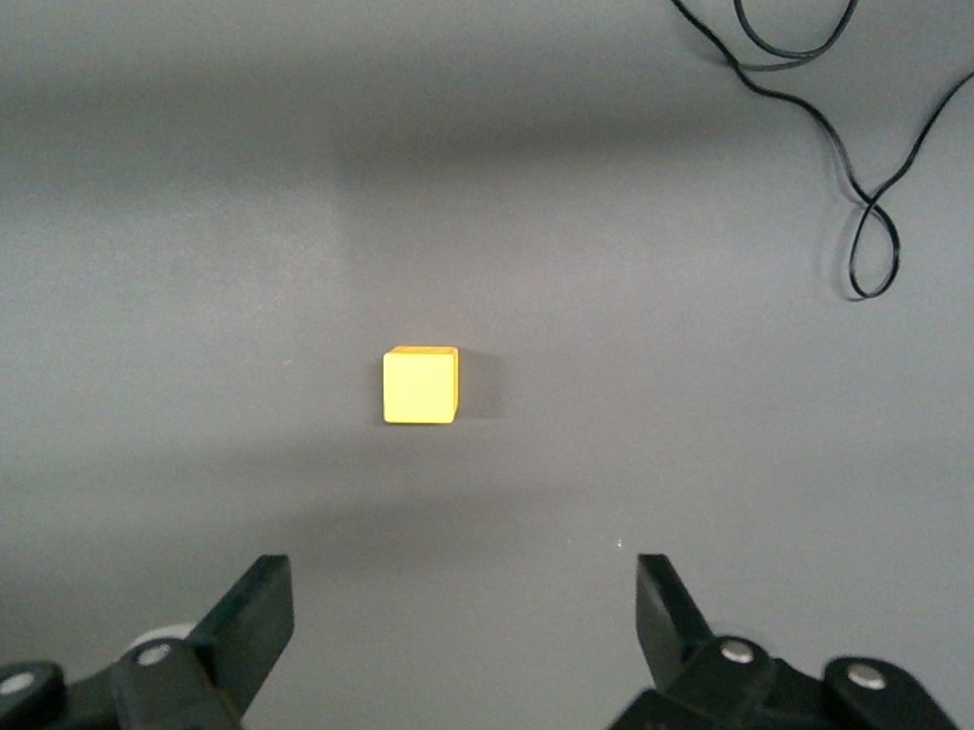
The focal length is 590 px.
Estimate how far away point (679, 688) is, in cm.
9.4
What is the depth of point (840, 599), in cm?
49.3
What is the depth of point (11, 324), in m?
0.47
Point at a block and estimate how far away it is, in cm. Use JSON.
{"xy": [420, 376], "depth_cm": 42.2}
